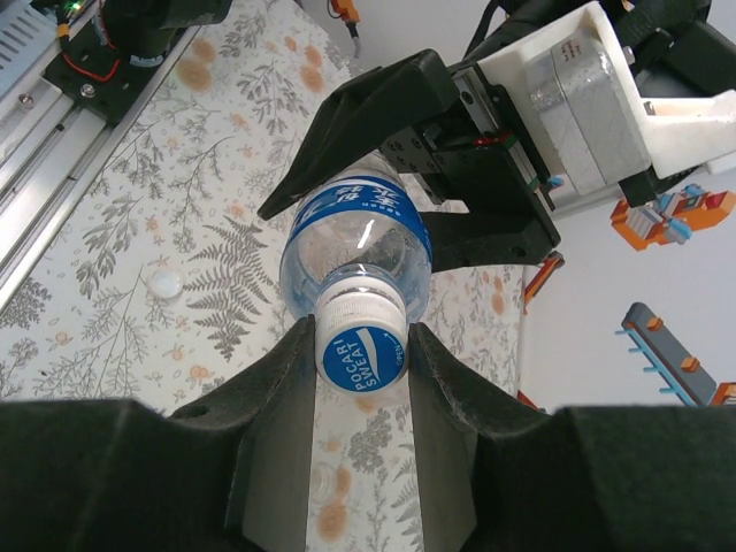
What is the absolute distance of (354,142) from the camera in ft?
0.673

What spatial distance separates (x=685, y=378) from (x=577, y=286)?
254mm

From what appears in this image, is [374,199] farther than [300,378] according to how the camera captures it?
Yes

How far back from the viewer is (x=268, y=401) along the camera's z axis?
82 mm

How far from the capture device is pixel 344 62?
70.5 cm

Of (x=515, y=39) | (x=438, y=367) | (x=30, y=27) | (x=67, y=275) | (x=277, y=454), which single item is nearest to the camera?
(x=277, y=454)

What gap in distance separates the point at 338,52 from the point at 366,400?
0.524 m

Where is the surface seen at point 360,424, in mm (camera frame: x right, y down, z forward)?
(-12, 187, 560)

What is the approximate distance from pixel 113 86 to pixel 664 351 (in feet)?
2.681

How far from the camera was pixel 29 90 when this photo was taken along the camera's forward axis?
0.404 m

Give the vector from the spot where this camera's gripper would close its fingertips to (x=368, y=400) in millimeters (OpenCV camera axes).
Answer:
(0, 142, 428)

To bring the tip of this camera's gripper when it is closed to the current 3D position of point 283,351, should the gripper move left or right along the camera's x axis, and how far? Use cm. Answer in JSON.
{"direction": "left", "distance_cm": 2.0}

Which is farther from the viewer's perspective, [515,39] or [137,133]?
[137,133]

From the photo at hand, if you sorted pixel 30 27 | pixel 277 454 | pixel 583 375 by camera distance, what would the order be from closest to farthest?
pixel 277 454, pixel 30 27, pixel 583 375

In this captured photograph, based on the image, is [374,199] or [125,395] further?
[125,395]

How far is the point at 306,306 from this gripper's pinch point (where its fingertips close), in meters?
0.037

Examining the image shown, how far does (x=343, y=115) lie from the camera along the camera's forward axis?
0.227 m

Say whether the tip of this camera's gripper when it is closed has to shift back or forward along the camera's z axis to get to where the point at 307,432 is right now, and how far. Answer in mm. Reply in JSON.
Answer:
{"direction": "back", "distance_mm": 30}

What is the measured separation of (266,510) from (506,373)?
78.3cm

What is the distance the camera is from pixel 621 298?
79.3cm

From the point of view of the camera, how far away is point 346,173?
0.669 feet

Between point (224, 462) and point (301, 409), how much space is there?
0.185 ft

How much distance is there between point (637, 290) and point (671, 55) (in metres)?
0.664

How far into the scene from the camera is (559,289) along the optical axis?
2.941ft

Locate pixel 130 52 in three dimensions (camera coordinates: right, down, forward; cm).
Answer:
(-24.2, -22.4, 45.2)

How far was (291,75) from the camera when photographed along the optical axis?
2.040 ft

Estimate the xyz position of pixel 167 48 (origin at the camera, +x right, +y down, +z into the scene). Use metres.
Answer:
(-0.218, -0.242, 0.480)
